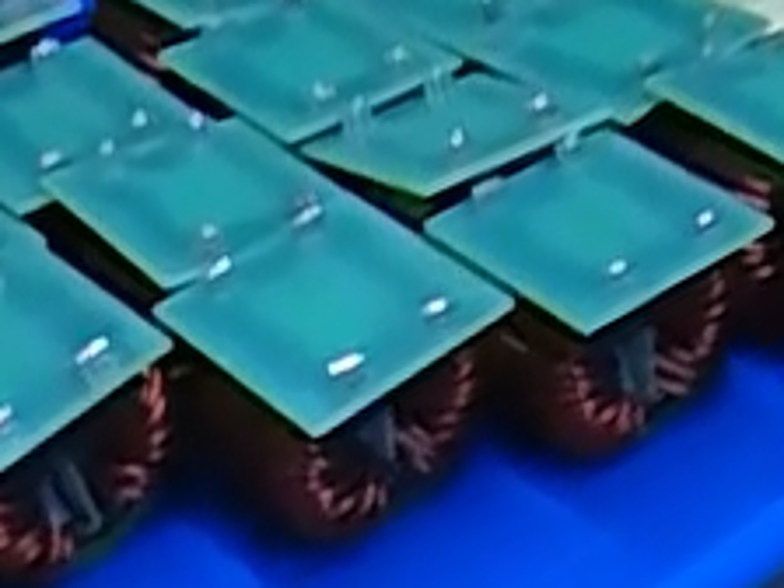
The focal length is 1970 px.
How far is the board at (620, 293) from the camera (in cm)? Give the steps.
Edges: (496, 366), (772, 220)
Physical size ≈ 5.9 cm
Apparent size = √((772 - 496)² + (366 - 220)²) = 312 px
Depth = focal length · physical size / apparent size = 1970 · 5.9 / 312 = 37.3 cm
